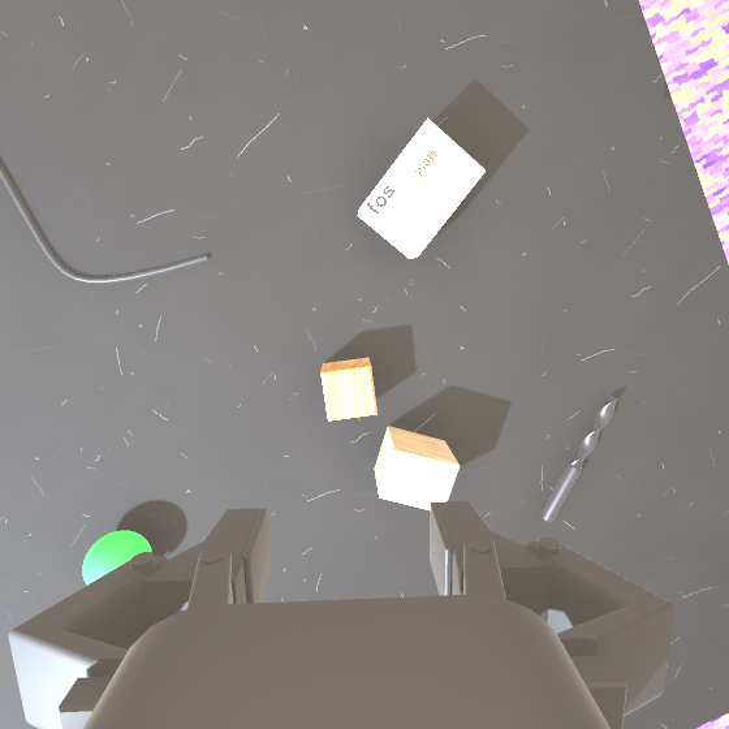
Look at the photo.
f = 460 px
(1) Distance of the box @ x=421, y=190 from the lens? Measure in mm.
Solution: 263 millimeters.
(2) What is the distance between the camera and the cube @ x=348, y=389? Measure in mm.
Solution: About 288 millimeters from the camera.
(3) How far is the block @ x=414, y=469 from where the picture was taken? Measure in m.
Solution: Around 0.287 meters.
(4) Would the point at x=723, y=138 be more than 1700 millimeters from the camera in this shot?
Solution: no
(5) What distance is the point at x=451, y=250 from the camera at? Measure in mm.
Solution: 306 millimeters from the camera.
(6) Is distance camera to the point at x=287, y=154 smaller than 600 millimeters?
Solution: yes
